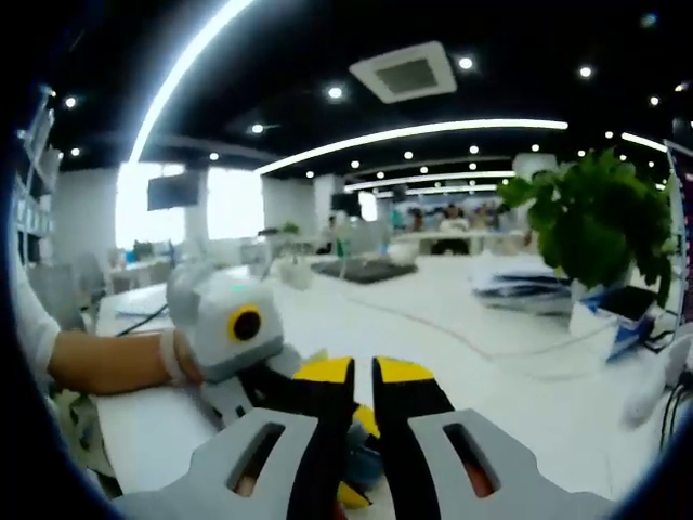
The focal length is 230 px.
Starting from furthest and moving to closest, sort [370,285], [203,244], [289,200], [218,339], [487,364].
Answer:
[289,200] > [203,244] > [370,285] > [487,364] > [218,339]

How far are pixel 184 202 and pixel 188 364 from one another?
217.7 cm

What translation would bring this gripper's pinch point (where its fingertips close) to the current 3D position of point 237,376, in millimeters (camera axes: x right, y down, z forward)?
(-101, 36, 7)

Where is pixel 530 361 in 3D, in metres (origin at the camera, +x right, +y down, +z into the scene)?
(0.202, 0.128, 0.193)

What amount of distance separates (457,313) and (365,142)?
4390mm

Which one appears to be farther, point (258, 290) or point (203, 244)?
point (203, 244)

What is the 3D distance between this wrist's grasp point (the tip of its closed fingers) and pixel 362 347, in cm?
18.4

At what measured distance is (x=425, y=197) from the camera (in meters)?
5.201

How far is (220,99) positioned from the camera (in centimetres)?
224.5

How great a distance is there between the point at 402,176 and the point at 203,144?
4.573m

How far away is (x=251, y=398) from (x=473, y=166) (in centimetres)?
616.1

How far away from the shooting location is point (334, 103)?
2951 mm

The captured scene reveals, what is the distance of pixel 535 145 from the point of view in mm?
3784

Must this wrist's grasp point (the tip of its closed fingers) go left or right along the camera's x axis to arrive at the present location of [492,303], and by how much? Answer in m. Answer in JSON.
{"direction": "right", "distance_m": 0.243}

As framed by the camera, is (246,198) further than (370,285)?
Yes

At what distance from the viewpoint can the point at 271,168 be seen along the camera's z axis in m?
5.033

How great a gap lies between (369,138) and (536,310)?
435.0 cm

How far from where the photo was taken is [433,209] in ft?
16.783

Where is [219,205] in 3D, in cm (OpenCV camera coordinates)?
(-291.4, -98.7, 409.7)

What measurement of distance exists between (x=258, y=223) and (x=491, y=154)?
18.633ft

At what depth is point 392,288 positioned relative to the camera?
57.8 cm

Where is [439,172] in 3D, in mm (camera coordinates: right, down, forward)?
(2013, -2012, 5325)

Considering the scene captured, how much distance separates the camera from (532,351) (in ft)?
0.690

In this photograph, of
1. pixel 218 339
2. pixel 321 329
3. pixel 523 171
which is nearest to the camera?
pixel 218 339

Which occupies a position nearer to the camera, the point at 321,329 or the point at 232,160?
the point at 321,329

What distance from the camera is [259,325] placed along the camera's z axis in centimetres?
14.2

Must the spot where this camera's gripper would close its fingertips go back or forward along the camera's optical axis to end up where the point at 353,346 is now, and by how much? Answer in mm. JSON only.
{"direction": "forward", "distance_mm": 172}
